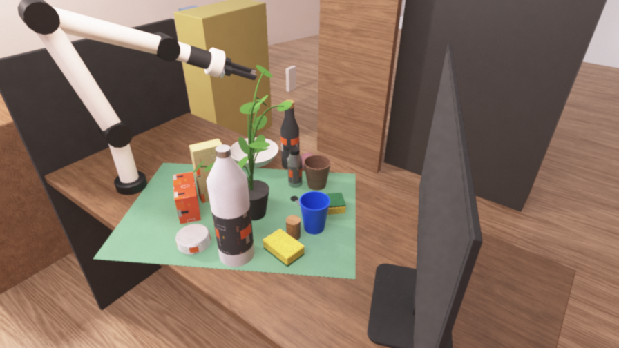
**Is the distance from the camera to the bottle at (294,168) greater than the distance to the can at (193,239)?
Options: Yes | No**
Yes

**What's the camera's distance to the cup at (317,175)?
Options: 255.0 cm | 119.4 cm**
119.4 cm

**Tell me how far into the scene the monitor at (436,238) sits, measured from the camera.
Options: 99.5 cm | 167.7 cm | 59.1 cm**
59.1 cm

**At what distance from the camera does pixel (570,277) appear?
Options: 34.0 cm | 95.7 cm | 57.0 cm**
95.7 cm

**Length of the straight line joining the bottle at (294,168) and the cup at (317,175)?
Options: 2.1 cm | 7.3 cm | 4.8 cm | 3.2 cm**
7.3 cm

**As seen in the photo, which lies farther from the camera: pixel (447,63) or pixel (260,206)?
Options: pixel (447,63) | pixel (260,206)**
pixel (260,206)

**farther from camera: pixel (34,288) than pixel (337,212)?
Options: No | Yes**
Yes

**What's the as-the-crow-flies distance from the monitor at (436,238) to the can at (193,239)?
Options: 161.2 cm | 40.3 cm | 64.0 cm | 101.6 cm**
64.0 cm

